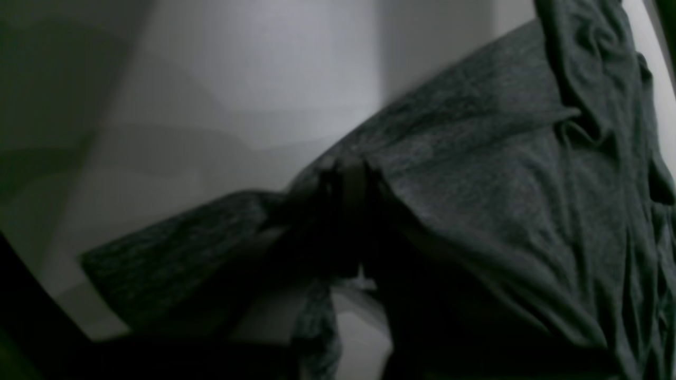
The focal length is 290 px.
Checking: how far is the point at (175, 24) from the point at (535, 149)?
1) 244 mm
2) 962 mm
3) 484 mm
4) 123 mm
1)

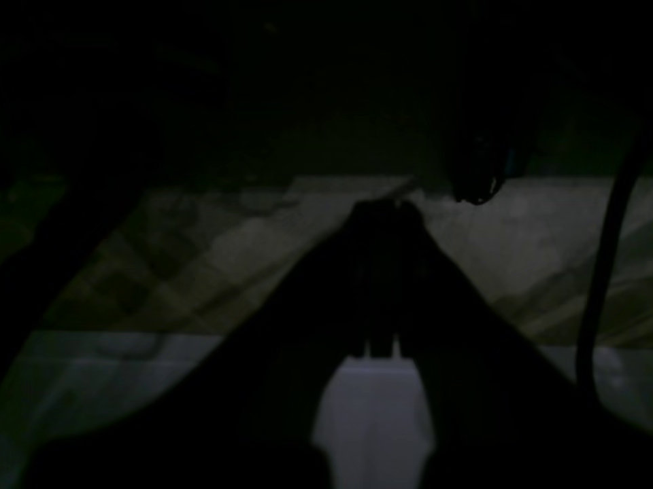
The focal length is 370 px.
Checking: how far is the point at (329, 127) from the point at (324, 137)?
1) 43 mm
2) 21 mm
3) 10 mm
2)

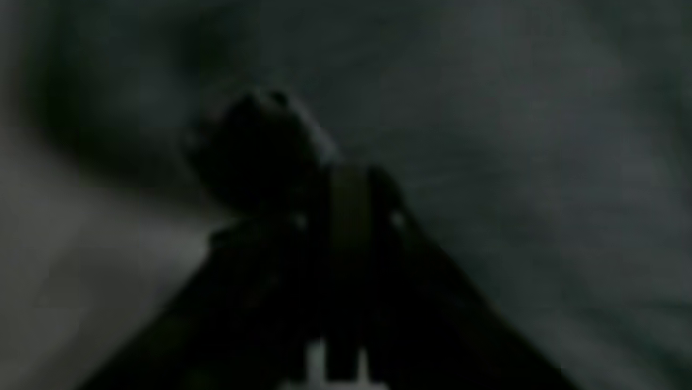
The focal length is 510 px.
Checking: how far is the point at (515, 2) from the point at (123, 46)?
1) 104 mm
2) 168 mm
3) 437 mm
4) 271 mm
2)

